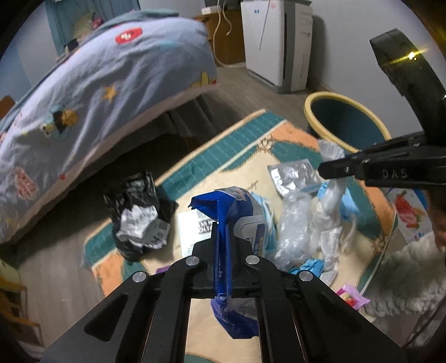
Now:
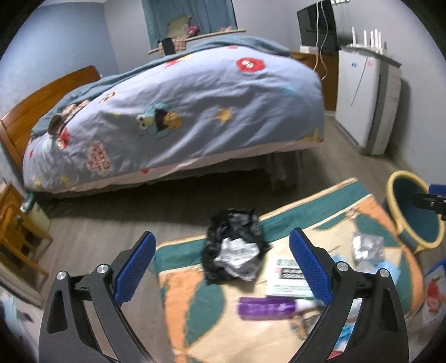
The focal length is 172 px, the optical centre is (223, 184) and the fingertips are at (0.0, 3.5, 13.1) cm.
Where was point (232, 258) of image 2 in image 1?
[135, 228]
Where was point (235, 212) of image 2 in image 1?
[132, 181]
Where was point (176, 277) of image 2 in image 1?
[103, 268]
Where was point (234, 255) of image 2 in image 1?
[136, 224]
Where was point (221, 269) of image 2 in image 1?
[129, 244]
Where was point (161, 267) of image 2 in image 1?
[90, 263]
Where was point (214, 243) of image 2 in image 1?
[114, 219]
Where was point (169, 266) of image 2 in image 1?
[95, 259]
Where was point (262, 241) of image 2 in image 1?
[160, 201]
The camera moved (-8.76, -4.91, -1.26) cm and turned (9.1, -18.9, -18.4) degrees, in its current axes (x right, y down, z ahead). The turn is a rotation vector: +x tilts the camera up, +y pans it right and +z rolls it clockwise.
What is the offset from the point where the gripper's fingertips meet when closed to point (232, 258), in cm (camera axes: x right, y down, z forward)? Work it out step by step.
Match in image 1: (135, 228)
Lens distortion: too large to triangulate
Depth by eye ~ 25.4 cm
Right of the camera ~ 1.4 cm
Down from the camera ~ 11.6 cm
Offset = (right, down, depth) - fingertips = (1.4, 11.6, 25.4) - (0.0, 3.5, 13.1) = (1.4, 8.1, 12.3) cm
Between the fingers? no
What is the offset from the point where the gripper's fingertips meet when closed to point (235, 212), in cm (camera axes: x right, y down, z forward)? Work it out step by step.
Match in image 1: (132, 181)
Lens distortion: too large to triangulate
Depth by eye ~ 32.7 cm
Right of the camera = (x - centre x) * depth / focal length = (235 - 223) * 32.7 / 172 = 2.3 cm
Down from the camera = (y - centre y) * depth / focal length = (212 - 184) * 32.7 / 172 = 5.3 cm
Offset = (right, down, depth) - fingertips = (2.3, 5.3, 32.7) - (0.0, 3.5, 13.1) = (2.3, 1.8, 19.6) cm
Between the fingers? no
